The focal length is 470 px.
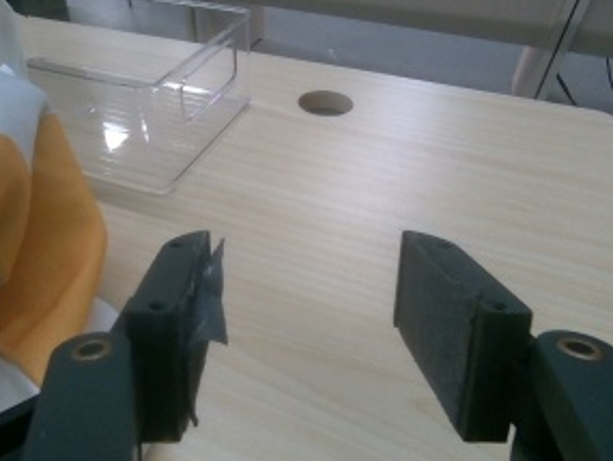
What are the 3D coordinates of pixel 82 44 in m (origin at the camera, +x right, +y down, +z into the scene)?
(-0.253, -0.211, 0.507)

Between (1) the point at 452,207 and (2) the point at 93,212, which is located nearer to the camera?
(2) the point at 93,212

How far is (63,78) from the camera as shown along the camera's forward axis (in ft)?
0.886

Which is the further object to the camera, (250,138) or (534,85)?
(534,85)

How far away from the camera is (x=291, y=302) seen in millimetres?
255

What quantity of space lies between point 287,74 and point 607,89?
1.780 m

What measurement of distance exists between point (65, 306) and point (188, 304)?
172 mm

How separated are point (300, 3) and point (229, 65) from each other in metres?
1.306

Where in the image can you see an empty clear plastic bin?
(138, 95)

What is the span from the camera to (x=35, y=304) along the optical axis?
21.8cm

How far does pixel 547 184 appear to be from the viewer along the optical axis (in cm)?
35.4

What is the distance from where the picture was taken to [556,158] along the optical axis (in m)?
0.381

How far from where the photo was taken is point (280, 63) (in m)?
0.489

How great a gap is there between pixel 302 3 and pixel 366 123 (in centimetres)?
131.5

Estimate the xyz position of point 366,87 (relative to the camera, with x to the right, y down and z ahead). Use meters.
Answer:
(0.057, -0.137, 0.459)

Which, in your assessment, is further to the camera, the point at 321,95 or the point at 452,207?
the point at 321,95

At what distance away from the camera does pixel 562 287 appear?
0.278m

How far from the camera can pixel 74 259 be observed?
0.227 meters
